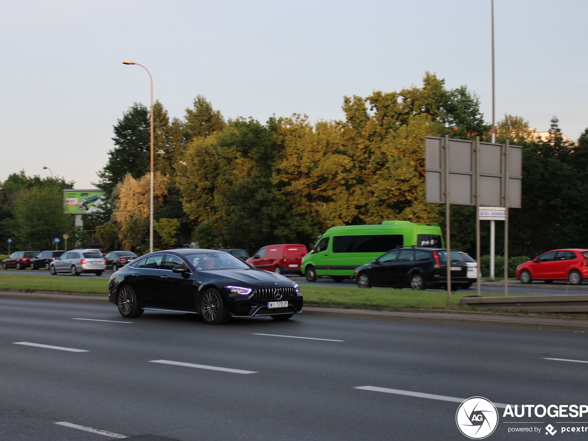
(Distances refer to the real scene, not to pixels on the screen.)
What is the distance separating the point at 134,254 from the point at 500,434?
4292cm

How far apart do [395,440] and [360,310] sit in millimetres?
10169

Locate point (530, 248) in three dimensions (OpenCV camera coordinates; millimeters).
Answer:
(15936, 1913, 44807)

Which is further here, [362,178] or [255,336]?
[362,178]

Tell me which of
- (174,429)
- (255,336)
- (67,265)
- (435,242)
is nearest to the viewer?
(174,429)

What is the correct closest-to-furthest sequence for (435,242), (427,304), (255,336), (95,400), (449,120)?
(95,400) < (255,336) < (427,304) < (435,242) < (449,120)

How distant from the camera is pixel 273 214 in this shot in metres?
46.3

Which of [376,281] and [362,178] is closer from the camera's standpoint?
[376,281]

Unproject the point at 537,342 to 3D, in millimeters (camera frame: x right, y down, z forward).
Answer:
(3802, 1909, 10394)

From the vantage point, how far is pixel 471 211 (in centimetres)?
4235

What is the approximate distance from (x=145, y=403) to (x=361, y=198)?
1543 inches

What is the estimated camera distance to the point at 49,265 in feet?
151

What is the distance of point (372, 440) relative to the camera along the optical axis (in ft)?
16.4

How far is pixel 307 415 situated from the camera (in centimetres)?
582

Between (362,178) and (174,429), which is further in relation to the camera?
(362,178)

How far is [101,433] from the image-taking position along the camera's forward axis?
17.4 feet

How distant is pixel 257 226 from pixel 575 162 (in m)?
21.5

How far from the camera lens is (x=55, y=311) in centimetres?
1662

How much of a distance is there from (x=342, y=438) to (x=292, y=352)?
4509mm

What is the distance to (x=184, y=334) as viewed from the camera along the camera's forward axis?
38.7 feet

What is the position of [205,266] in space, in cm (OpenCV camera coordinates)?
(-188, 96, 1391)

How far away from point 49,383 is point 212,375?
6.01 feet

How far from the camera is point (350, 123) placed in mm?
50558
